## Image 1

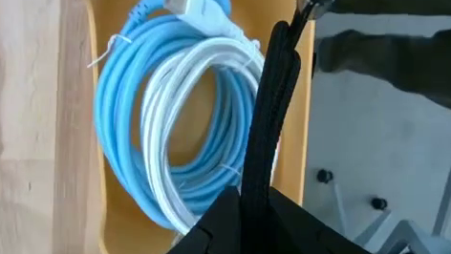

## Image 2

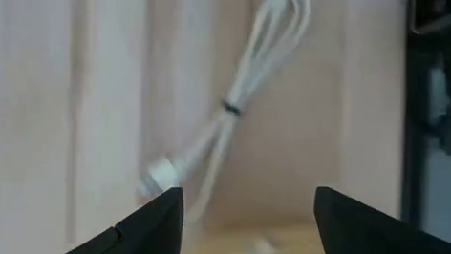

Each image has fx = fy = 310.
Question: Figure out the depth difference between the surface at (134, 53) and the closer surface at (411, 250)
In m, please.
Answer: 0.151 m

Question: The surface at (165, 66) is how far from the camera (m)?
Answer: 0.214 m

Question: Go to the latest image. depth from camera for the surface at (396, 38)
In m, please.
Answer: 0.224 m

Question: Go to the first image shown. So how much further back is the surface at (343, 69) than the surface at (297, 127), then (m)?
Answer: 0.917 m

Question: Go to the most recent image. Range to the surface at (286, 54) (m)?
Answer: 0.219 m

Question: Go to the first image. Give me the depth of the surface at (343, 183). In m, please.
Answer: 1.435 m

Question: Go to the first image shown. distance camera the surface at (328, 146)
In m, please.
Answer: 1.366 m

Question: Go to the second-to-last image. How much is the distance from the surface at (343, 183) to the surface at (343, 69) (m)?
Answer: 0.569 m

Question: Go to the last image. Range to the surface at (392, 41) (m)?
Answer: 0.224 m

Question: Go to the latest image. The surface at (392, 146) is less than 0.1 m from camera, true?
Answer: no

